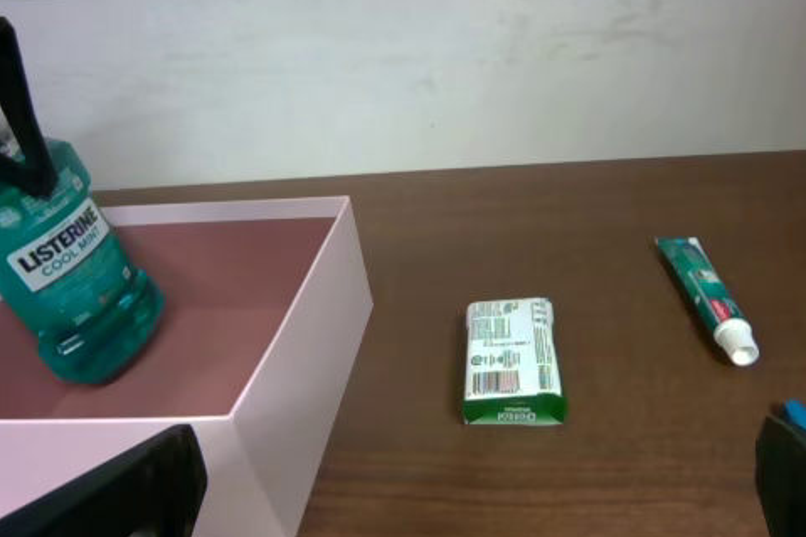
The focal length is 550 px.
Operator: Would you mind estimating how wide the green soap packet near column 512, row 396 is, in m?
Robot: 0.051
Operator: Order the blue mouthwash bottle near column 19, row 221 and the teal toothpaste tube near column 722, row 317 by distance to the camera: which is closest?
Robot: blue mouthwash bottle
